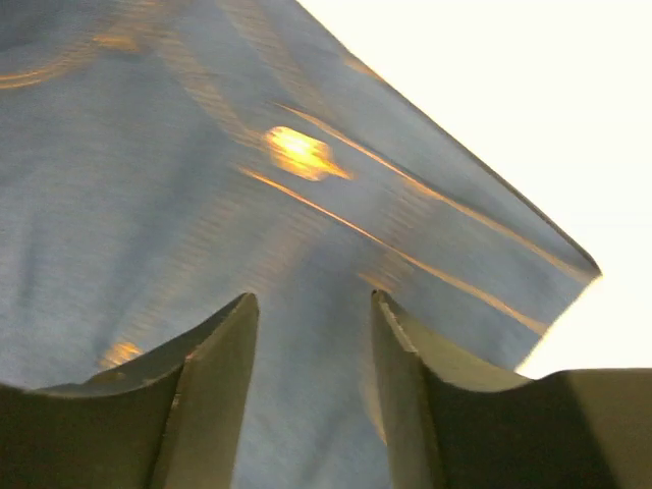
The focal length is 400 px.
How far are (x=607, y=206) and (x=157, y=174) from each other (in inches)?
9.71

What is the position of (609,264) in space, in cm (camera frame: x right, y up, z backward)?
(16.1, -1.0, -22.7)

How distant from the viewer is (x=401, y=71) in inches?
7.79

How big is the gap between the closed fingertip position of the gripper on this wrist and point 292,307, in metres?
0.099

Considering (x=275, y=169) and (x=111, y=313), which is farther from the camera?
(x=111, y=313)

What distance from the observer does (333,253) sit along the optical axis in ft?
0.761

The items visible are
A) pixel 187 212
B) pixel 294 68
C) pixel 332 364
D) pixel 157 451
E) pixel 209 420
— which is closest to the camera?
pixel 157 451

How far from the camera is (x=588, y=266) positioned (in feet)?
0.748

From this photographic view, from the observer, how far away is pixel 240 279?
0.241 m

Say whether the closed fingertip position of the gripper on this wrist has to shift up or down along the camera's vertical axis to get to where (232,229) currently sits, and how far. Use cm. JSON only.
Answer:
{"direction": "up", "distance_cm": 2.9}

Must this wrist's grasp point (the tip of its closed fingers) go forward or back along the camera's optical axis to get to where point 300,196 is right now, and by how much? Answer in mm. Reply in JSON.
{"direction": "forward", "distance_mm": 72}

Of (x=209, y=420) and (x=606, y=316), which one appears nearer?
(x=209, y=420)

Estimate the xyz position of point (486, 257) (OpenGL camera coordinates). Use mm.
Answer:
(90, -6, -229)

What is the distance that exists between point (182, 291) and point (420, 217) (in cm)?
14.8

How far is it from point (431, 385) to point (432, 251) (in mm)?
171

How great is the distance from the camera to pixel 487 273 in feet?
0.763

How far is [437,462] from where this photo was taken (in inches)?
2.46

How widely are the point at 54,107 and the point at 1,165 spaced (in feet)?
0.160

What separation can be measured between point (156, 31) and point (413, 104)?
132 mm

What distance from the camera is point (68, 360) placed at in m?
0.267

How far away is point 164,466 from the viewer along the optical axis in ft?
0.216

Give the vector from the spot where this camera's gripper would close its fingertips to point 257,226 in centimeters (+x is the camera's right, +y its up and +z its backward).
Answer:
(-3.5, 3.1, -8.0)

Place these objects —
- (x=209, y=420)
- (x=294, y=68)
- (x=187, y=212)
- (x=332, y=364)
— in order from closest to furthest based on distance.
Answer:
(x=209, y=420) → (x=294, y=68) → (x=187, y=212) → (x=332, y=364)

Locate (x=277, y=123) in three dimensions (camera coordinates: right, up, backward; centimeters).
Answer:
(-2.6, 6.4, -20.9)

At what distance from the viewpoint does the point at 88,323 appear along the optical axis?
256 mm

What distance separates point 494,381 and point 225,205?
187 millimetres

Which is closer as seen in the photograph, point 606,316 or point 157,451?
point 157,451
